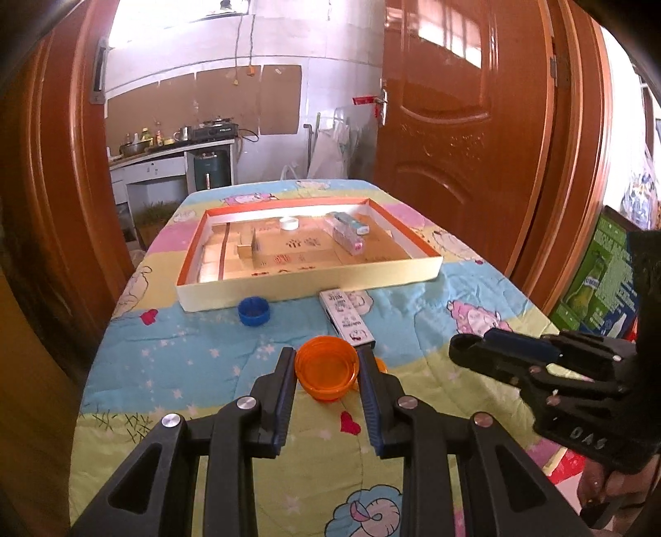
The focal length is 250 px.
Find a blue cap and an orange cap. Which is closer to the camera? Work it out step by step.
Blue cap: pixel (253, 308), depth ≈ 23.3 cm
Orange cap: pixel (326, 362), depth ≈ 12.1 cm
Depths: 12.1 < 23.3
Closer: orange cap
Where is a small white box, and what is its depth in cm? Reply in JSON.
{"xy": [336, 302], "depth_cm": 24.2}
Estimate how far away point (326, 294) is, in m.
0.252
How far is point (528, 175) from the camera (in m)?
0.424
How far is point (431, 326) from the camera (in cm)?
23.4
